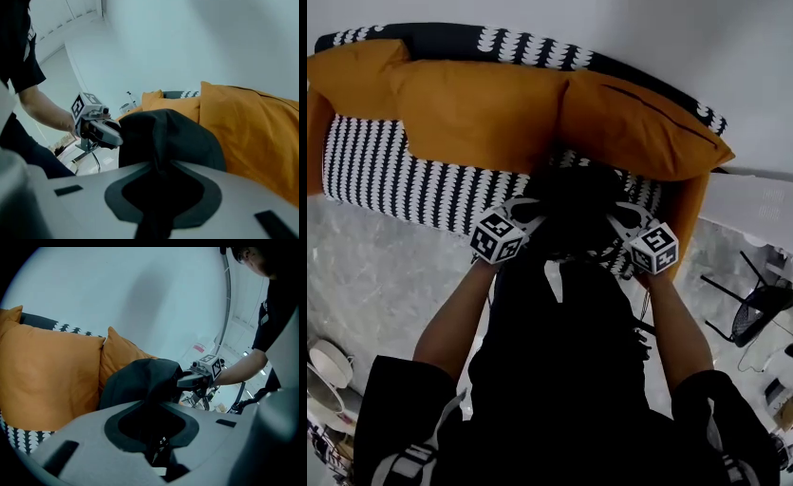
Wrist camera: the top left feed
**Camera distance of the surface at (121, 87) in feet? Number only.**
6.2

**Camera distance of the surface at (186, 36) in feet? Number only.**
1.1

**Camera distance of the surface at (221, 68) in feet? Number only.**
0.9

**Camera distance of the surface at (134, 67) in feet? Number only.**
4.0

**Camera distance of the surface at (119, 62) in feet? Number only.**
5.7

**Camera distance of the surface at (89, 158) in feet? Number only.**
6.6

